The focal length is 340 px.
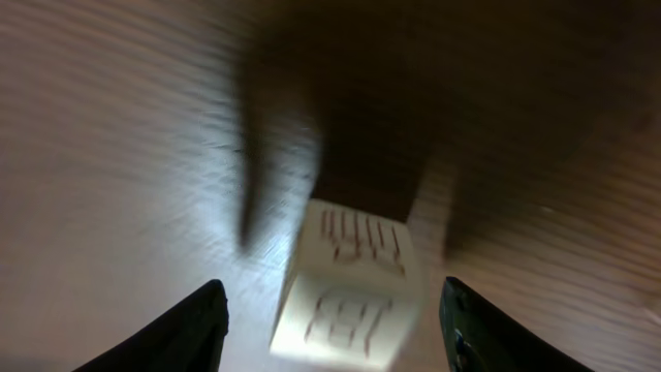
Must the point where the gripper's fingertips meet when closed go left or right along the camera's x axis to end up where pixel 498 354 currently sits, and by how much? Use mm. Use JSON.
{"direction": "right", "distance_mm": 31}

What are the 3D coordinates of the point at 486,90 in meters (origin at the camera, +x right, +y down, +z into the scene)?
(0.039, -0.023, 0.081)

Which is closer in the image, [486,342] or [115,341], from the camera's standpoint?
[486,342]

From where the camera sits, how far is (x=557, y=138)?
0.280 feet

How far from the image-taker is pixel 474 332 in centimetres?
6.9

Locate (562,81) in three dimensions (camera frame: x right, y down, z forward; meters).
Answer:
(0.056, -0.025, 0.079)

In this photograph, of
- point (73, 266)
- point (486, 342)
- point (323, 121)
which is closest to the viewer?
point (486, 342)

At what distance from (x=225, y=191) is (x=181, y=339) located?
3.9 centimetres

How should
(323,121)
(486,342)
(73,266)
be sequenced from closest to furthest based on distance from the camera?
(486,342) → (323,121) → (73,266)

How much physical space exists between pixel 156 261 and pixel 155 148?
0.127 ft

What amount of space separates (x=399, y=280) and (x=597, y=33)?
71 millimetres

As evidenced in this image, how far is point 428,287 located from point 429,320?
0.015m

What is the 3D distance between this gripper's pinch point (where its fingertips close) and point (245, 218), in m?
0.035

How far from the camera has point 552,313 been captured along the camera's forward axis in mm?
111

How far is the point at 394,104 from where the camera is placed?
83 millimetres

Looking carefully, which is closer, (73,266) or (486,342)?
(486,342)

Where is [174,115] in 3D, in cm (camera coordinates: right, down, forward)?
(-3.9, -1.8, 8.5)

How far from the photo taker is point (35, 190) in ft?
0.312

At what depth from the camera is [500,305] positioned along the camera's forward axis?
0.362 ft

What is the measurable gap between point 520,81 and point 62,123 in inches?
4.55

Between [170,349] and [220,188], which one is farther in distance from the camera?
[220,188]

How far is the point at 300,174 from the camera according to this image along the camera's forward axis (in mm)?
91

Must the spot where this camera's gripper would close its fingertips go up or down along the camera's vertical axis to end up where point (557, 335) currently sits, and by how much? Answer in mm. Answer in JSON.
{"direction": "down", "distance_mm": 18}

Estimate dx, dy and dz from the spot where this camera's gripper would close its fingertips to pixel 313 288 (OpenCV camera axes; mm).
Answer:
(-3, -13, -24)

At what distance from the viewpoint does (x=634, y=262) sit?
0.102 meters

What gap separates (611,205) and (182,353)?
0.118 metres

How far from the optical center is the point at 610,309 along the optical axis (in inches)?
4.34
